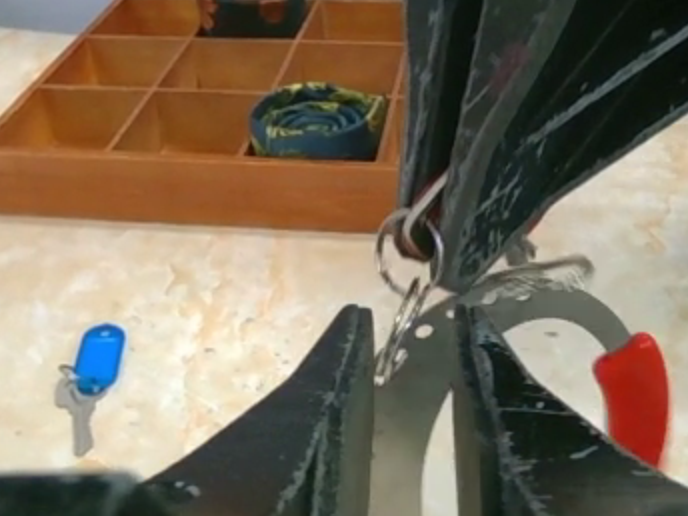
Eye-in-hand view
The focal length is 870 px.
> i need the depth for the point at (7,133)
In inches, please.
22.8 in.
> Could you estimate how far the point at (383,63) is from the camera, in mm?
640 mm.
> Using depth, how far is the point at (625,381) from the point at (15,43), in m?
0.729 m.
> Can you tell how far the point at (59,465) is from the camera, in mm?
415 mm.
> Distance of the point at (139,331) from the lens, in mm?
485 mm.
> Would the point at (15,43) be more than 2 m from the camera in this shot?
No.
